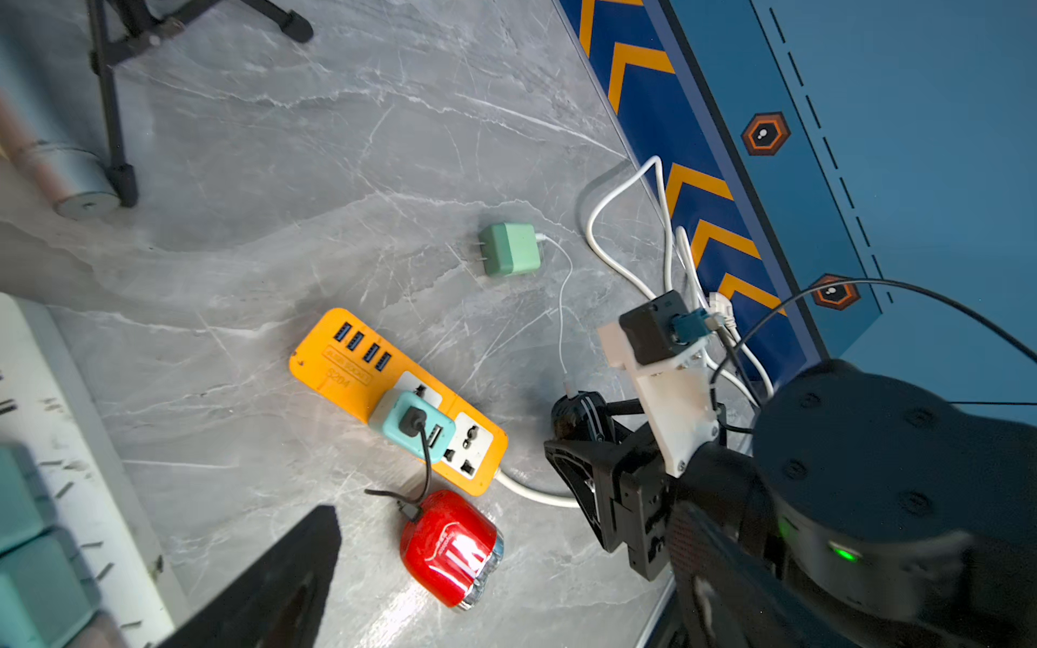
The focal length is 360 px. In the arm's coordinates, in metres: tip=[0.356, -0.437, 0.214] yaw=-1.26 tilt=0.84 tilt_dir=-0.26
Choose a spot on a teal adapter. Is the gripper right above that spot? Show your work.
Teal adapter: pixel (412, 429)
Where the gripper would land: (365, 446)
Error right in the image ≈ 0.005 m
Error up in the image ≈ 0.016 m
Image right, in the arm's axes = (cos(yaw), sin(yaw)) = (cos(-1.26), sin(-1.26)) = (0.306, -0.952)
Image up, in the arm's axes = (-sin(yaw), cos(yaw)) = (0.952, 0.306)
Move = error right × image right + error up × image up = 0.005 × (0.306, -0.952) + 0.016 × (0.952, 0.306) = (0.017, 0.000) m
New position = tip + move = (0.356, -0.437) + (0.017, 0.000) = (0.373, -0.437) m
Length of the move = √(0.017² + 0.000²) = 0.017 m
Lined up (within 0.02 m)? 0.017 < 0.02, so yes
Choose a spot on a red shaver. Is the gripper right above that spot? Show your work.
Red shaver: pixel (448, 547)
Where the gripper would land: (365, 446)
Error right in the image ≈ 0.052 m
Error up in the image ≈ -0.062 m
Image right, in the arm's axes = (cos(yaw), sin(yaw)) = (cos(-1.26), sin(-1.26)) = (0.306, -0.952)
Image up, in the arm's axes = (-sin(yaw), cos(yaw)) = (0.952, 0.306)
Move = error right × image right + error up × image up = 0.052 × (0.306, -0.952) + (-0.062) × (0.952, 0.306) = (-0.043, -0.068) m
New position = tip + move = (0.356, -0.437) + (-0.043, -0.068) = (0.313, -0.505) m
Length of the move = √((-0.043)² + (-0.068)²) = 0.080 m
Lined up (within 0.02 m)? 0.080 ≥ 0.02, so no
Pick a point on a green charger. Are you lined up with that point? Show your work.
Green charger: pixel (509, 249)
Where the gripper would land: (365, 446)
Error right in the image ≈ 0.103 m
Error up in the image ≈ 0.150 m
Image right, in the arm's axes = (cos(yaw), sin(yaw)) = (cos(-1.26), sin(-1.26)) = (0.306, -0.952)
Image up, in the arm's axes = (-sin(yaw), cos(yaw)) = (0.952, 0.306)
Move = error right × image right + error up × image up = 0.103 × (0.306, -0.952) + 0.150 × (0.952, 0.306) = (0.174, -0.052) m
New position = tip + move = (0.356, -0.437) + (0.174, -0.052) = (0.530, -0.489) m
Length of the move = √(0.174² + (-0.052)²) = 0.182 m
Lined up (within 0.02 m)? 0.182 ≥ 0.02, so no
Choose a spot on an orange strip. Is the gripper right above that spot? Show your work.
Orange strip: pixel (347, 359)
Where the gripper would land: (365, 446)
Error right in the image ≈ -0.021 m
Error up in the image ≈ 0.054 m
Image right, in the arm's axes = (cos(yaw), sin(yaw)) = (cos(-1.26), sin(-1.26)) = (0.306, -0.952)
Image up, in the arm's axes = (-sin(yaw), cos(yaw)) = (0.952, 0.306)
Move = error right × image right + error up × image up = -0.021 × (0.306, -0.952) + 0.054 × (0.952, 0.306) = (0.045, 0.037) m
New position = tip + move = (0.356, -0.437) + (0.045, 0.037) = (0.401, -0.400) m
Length of the move = √(0.045² + 0.037²) = 0.058 m
Lined up (within 0.02 m)? 0.058 ≥ 0.02, so no
